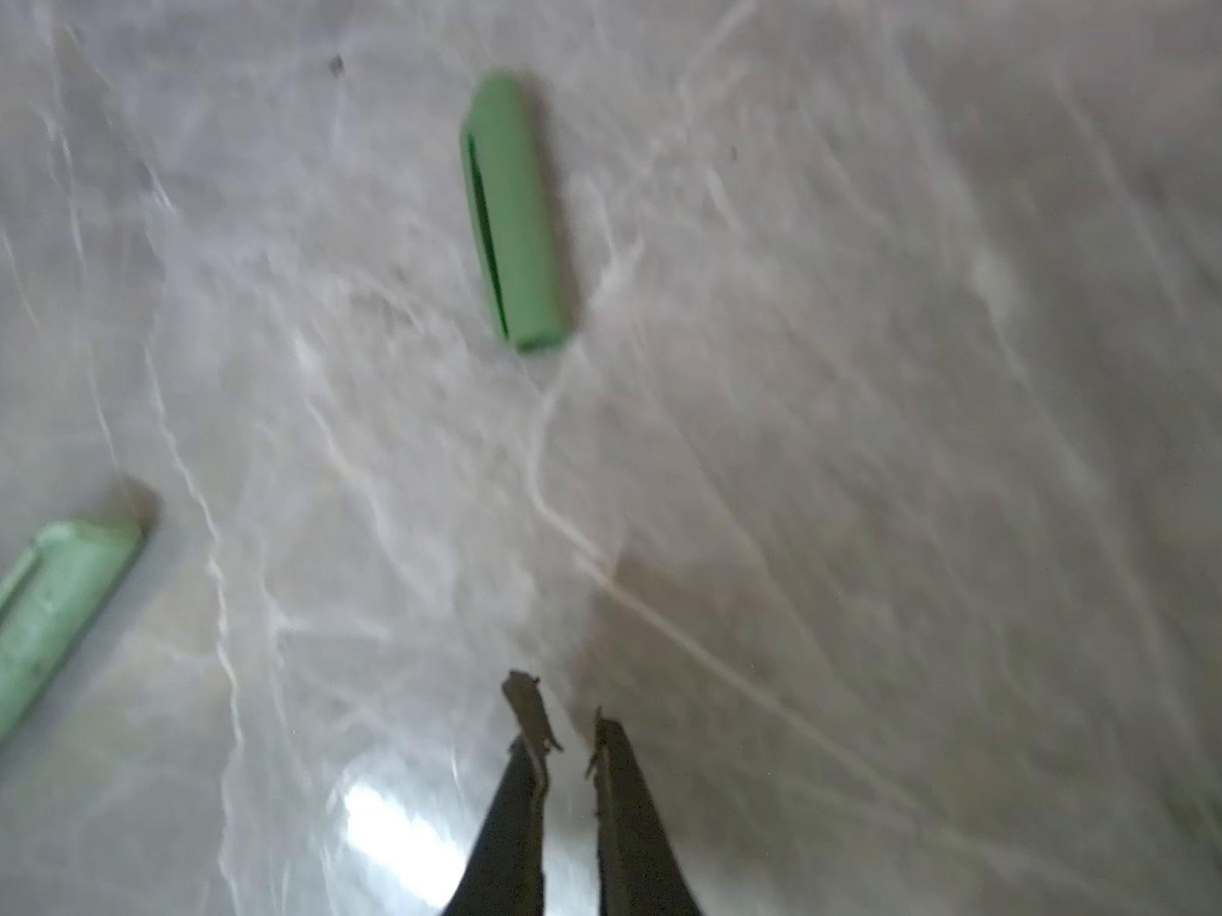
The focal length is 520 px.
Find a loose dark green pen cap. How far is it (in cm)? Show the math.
Pixel: (514, 211)
Endpoints: (484, 78), (535, 348)
Size in pixels = sqrt((535 - 484)^2 + (348 - 78)^2) = 275 px
Actual size ≈ 6.3 cm
Depth = focal length * actual size / size in pixels = 520 * 6.3 / 275 = 11.9 cm
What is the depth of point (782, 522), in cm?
10.7
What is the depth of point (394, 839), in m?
0.11
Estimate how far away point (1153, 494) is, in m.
0.10
